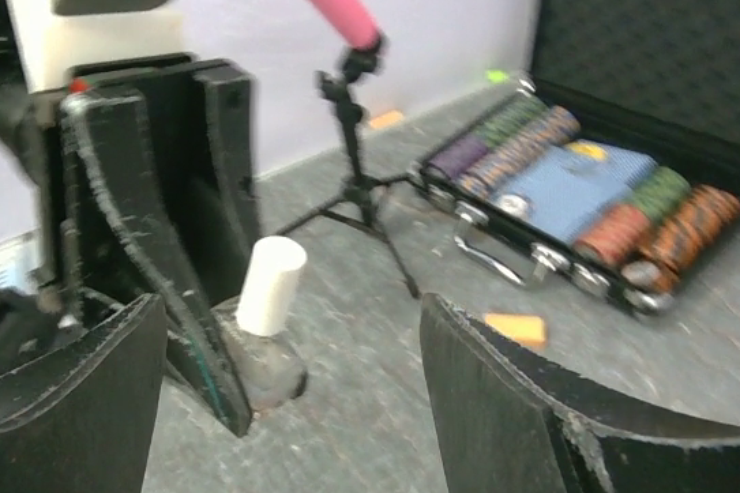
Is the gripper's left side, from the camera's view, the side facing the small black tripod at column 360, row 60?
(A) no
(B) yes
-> (A) no
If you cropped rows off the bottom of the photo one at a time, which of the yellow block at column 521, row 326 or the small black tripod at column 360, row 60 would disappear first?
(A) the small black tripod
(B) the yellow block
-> (B) the yellow block
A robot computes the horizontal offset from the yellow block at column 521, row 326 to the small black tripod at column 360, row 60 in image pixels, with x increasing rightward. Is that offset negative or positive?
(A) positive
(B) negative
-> (B) negative
